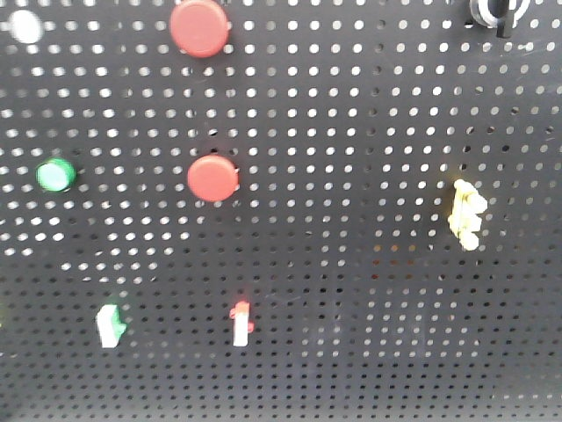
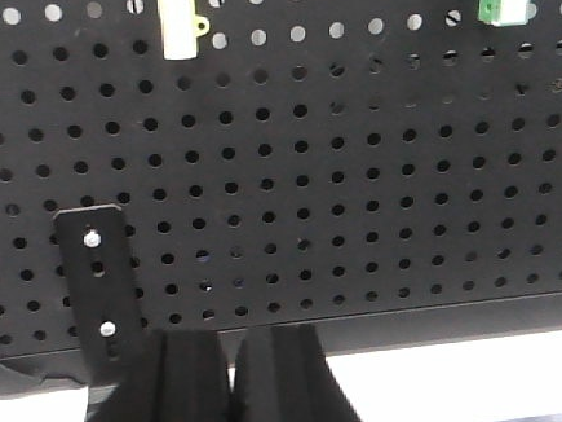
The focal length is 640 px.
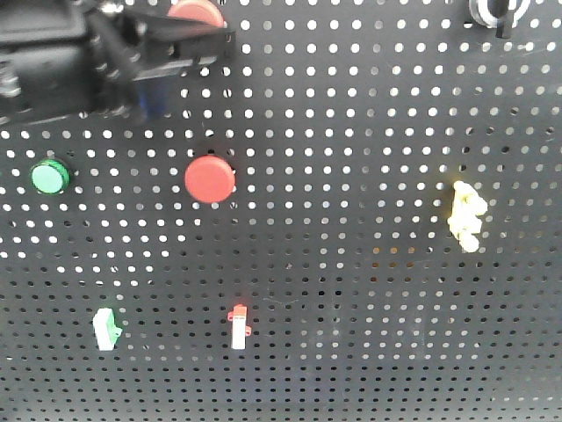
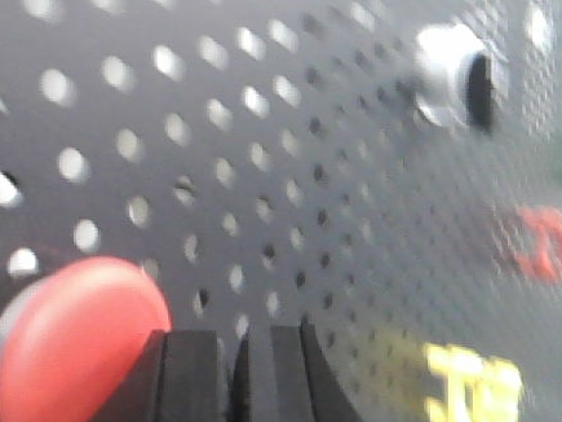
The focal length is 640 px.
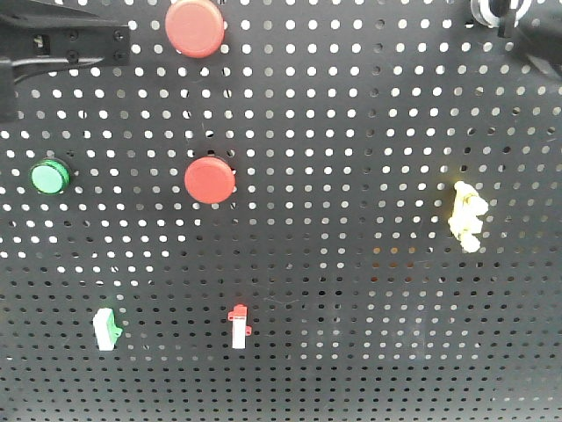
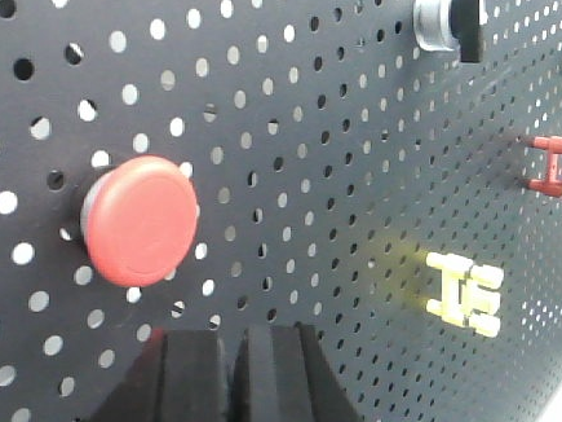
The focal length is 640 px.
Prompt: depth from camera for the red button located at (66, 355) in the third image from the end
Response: 109 millimeters

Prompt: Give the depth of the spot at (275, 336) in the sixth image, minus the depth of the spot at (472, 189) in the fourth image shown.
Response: -260 millimeters

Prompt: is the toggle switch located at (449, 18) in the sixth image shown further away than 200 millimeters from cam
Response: yes

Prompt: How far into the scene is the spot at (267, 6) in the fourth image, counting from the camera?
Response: 186 millimeters

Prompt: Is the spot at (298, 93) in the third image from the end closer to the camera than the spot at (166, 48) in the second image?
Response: yes

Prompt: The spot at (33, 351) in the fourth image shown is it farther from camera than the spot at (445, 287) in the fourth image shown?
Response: no

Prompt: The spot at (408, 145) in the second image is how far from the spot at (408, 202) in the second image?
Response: 29 millimeters

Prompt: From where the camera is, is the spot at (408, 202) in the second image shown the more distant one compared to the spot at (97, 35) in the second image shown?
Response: yes

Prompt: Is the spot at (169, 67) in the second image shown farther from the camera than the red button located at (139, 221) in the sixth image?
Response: yes

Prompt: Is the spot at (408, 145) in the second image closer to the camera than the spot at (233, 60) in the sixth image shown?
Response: no

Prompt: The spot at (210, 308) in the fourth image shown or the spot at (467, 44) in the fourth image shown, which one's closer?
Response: the spot at (210, 308) in the fourth image shown

